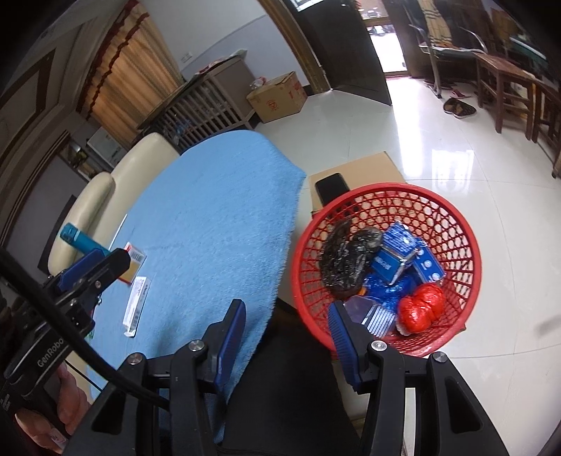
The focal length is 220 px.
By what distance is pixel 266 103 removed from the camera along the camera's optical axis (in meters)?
1.799

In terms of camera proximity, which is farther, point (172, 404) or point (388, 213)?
point (388, 213)

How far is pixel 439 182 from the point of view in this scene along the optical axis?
0.806 metres

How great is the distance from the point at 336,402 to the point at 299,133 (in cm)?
179.8

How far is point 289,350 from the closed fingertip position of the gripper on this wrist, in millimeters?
161

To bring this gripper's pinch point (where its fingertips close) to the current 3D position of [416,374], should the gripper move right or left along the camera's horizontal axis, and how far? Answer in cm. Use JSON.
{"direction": "right", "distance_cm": 4.9}

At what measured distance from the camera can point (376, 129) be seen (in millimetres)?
1208

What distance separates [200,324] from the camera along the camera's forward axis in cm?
23.8

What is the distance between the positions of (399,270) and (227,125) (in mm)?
2246

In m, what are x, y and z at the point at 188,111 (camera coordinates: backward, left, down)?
(-1.791, 1.020, -1.454)

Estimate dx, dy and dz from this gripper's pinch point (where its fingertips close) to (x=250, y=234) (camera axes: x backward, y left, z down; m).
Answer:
(-0.146, 0.045, -0.053)

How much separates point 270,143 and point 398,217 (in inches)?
11.14

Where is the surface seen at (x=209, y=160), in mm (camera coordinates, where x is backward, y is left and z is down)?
(-506, 194, -226)

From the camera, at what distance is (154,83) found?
1955mm

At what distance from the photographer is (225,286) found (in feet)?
0.821

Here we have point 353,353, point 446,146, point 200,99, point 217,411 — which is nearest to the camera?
point 353,353

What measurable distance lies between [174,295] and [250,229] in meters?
0.157

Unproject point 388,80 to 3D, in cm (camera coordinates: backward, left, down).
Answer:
(-154.0, -109.1, -175.0)

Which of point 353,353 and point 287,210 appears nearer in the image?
point 353,353

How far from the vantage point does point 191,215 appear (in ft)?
1.283

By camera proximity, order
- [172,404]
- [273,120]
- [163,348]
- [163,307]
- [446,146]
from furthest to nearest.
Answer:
[273,120]
[446,146]
[163,307]
[163,348]
[172,404]

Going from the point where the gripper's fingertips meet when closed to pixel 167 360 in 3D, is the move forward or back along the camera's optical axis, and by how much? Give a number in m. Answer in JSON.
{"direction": "back", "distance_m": 0.063}

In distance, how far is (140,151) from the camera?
32.16 inches

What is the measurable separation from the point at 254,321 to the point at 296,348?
0.080m

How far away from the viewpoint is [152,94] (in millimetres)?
2130

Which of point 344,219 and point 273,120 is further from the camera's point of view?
point 273,120

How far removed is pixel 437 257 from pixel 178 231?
45.8cm
